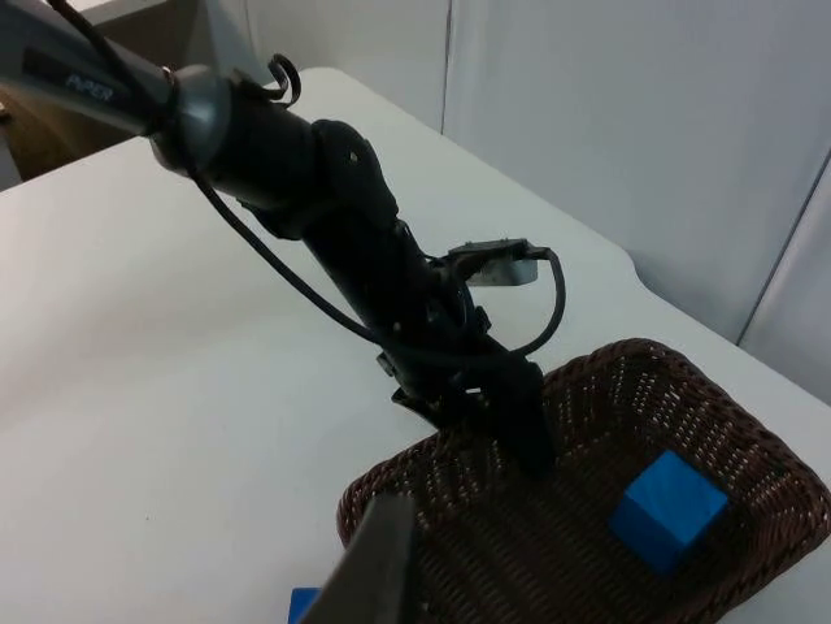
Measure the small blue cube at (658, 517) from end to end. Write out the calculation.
Actual size ≈ 7.0 cm
Edges: (632, 550), (697, 472)
Size in pixels = √((697 - 632)² + (550 - 472)²) = 102 px
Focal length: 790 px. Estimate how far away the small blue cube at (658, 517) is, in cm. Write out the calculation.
Depth = focal length · actual size / size in pixels = 790 · 7.0 / 102 = 54.2 cm
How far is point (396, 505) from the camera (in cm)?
11.0
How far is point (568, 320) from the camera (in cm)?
72.6
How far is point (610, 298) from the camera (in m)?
0.749
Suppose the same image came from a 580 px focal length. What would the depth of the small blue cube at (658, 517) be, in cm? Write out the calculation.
Depth = focal length · actual size / size in pixels = 580 · 7.0 / 102 = 39.8 cm
